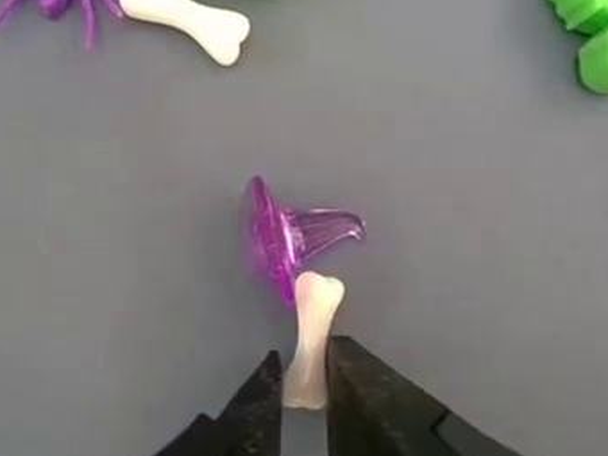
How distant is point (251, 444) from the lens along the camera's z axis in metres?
0.063

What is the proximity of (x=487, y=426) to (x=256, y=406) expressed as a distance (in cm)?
5.9

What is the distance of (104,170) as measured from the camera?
107 mm

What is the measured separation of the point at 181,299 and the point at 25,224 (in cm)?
3.3

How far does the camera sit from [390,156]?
116mm

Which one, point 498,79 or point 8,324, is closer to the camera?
point 8,324

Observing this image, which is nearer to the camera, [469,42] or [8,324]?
[8,324]

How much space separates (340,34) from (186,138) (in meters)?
0.037

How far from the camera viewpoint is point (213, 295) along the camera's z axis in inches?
4.23

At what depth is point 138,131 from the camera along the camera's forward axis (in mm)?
109

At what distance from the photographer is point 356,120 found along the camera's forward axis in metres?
0.116

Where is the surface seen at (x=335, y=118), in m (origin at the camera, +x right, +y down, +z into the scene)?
(0.006, -0.021, 0.116)

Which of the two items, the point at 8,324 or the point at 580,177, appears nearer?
the point at 8,324

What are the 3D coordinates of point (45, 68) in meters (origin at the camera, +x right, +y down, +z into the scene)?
(-0.050, -0.031, 0.107)

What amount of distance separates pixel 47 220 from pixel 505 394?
0.305ft

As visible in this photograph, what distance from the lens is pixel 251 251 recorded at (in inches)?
4.31

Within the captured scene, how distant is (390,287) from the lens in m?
0.113

